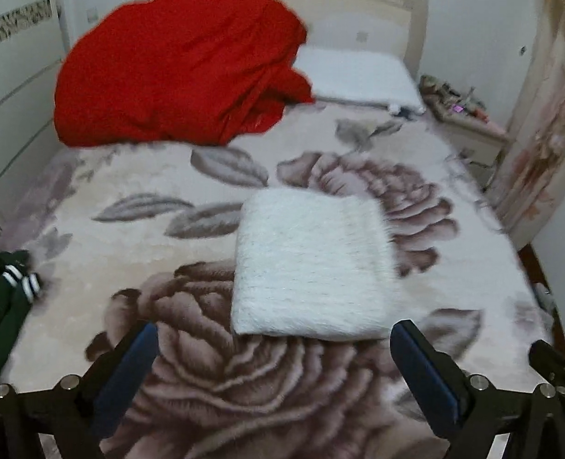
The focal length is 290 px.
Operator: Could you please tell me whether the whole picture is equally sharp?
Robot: No, the picture looks blurry in places, especially towards the lower part and the edges.
Operator: Quick one: depth of the white pillow located at [357, 72]?
Robot: 37.1 inches
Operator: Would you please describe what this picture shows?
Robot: A gripper's two fingers reach over a bed with a flower-patterned cover, on which lie a folded fuzzy item, a bundled piece of bedding and a pillow.
Operator: What is the distance between the camera and point [129, 169]?
Robot: 24.6 inches
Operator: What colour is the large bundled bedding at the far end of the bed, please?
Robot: The bundled bedding is red.
